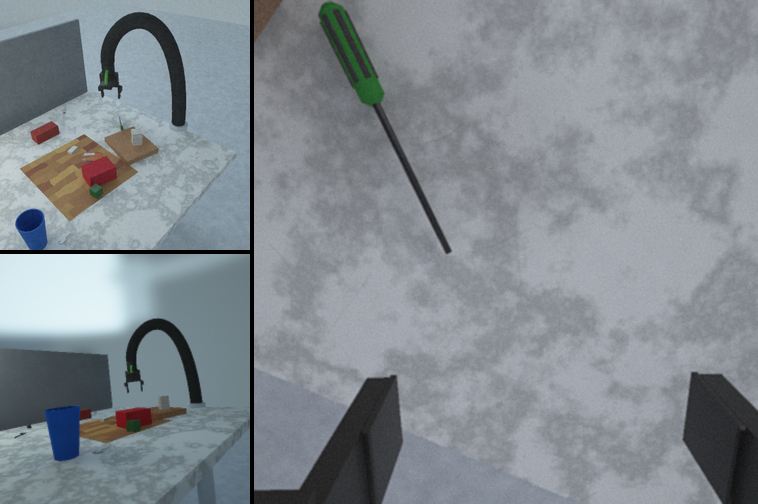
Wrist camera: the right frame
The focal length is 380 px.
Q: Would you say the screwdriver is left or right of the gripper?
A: left
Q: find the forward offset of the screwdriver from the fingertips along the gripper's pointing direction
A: approximately 9.5 cm
